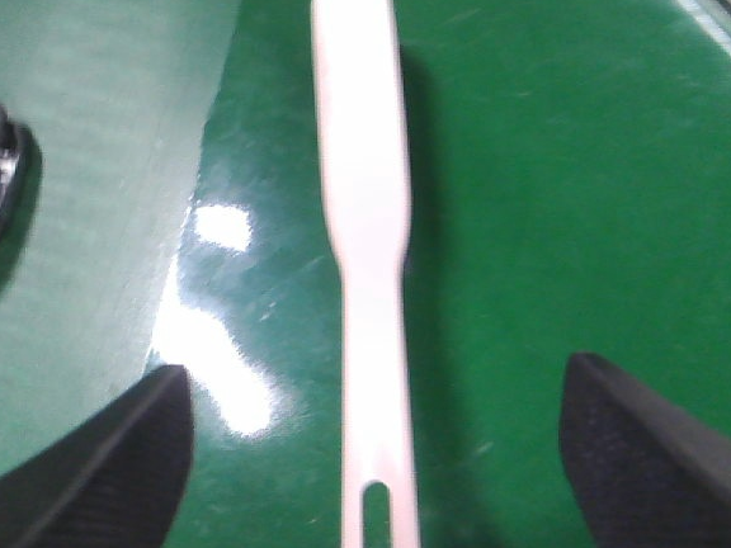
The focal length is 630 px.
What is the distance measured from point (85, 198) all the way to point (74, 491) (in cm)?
30.3

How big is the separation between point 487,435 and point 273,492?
0.104m

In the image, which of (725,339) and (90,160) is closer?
(725,339)

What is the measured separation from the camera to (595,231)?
0.325 meters

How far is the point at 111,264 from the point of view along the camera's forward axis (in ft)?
1.094

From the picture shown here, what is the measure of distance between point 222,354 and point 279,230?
7.0 cm

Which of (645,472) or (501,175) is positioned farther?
(501,175)

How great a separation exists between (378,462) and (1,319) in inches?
8.80

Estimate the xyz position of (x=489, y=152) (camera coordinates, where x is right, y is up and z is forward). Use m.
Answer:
(0.068, 0.066, 0.340)

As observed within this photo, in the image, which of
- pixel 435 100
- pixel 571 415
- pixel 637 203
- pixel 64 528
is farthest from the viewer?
pixel 435 100

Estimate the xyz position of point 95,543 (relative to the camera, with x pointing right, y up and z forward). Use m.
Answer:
(-0.034, -0.034, 0.082)

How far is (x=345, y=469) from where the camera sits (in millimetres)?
224

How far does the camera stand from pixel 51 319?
1.071ft

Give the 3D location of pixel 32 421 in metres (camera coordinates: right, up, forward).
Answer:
(-0.162, -0.072, 0.313)

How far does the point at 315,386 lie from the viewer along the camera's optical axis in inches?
12.21

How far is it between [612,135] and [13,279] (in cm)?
32.9

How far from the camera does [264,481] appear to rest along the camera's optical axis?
11.80 inches

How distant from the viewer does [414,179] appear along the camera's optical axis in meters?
0.338

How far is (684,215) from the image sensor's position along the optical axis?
32.5 centimetres

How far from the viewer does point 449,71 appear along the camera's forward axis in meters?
0.356

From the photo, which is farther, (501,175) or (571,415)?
(501,175)

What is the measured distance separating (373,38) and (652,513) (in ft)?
0.843

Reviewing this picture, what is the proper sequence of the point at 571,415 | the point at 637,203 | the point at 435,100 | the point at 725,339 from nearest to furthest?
the point at 571,415
the point at 725,339
the point at 637,203
the point at 435,100
